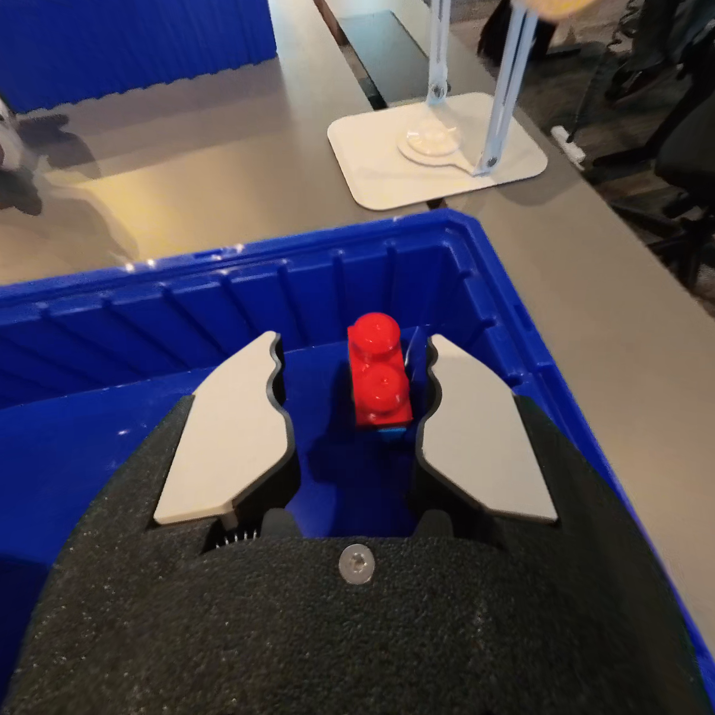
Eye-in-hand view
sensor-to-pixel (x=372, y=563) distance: 0.05 m
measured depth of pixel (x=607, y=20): 2.07 m
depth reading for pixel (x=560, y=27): 1.96 m
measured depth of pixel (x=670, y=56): 1.48 m
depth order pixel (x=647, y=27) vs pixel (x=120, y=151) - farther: pixel (x=647, y=27)
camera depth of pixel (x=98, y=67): 0.39 m
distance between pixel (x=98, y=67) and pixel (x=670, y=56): 2.44 m
